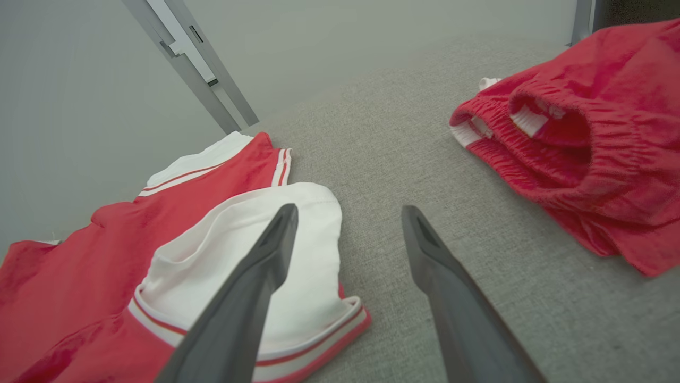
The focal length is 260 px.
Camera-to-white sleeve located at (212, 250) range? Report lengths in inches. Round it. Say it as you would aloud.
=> Seven inches.
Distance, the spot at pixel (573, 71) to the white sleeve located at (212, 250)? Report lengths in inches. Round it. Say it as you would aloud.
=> Nine inches.
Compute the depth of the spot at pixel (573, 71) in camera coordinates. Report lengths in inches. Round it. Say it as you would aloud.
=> Five inches.
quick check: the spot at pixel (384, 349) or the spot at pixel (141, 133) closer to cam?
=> The spot at pixel (384, 349).
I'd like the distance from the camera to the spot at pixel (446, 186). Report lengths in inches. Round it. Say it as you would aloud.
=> Seven inches.
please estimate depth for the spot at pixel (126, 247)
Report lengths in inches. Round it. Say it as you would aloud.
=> Nine inches.
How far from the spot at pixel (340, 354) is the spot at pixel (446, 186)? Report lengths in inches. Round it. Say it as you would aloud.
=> Five inches.
